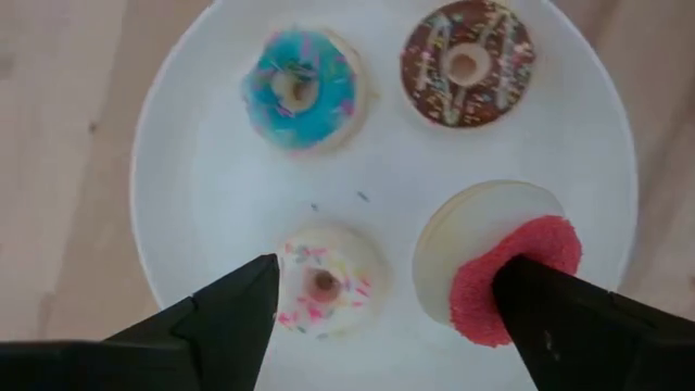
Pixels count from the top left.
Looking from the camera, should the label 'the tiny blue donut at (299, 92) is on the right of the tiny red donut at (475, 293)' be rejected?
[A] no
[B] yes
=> B
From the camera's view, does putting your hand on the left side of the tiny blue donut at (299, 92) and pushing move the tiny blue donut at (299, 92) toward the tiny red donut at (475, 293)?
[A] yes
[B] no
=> A
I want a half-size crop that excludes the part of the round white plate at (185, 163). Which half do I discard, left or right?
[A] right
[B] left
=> B
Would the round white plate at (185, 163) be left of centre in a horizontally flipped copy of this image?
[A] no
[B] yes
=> A
